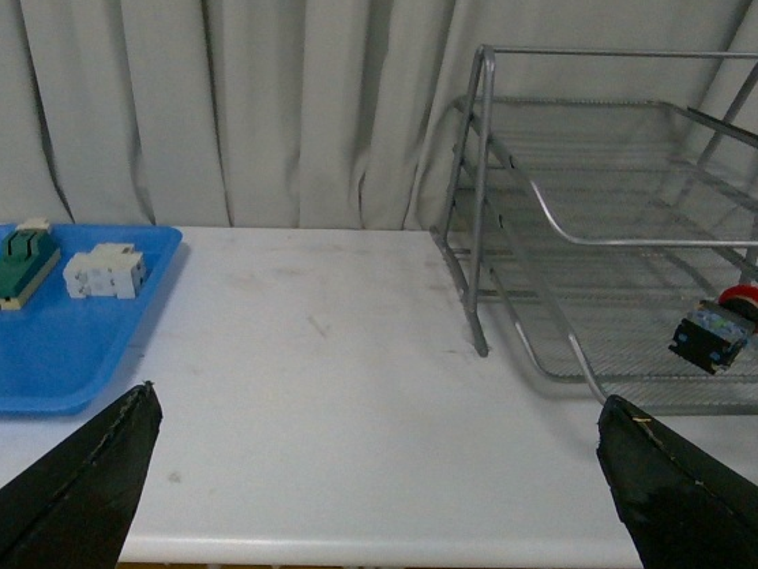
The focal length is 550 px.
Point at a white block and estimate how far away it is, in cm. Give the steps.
Position in the image: (108, 272)
Edge pixels: (63, 271), (145, 271)
Size in pixels = 145 - 63 = 82 px
Physical size ~ 8.4 cm
Depth = focal length * physical size / size in pixels = 550 * 8.4 / 82 = 56.3 cm
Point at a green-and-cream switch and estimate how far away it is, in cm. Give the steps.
Position in the image: (18, 266)
Edge pixels: (0, 257), (40, 285)
Size in pixels = sqrt((40 - 0)**2 + (285 - 257)**2) = 49 px
Physical size ~ 5.4 cm
Depth = focal length * physical size / size in pixels = 550 * 5.4 / 49 = 60.6 cm
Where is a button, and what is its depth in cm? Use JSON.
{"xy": [713, 333], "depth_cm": 34.9}
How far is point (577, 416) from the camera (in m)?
0.452
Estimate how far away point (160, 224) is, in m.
0.749
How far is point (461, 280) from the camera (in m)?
0.614
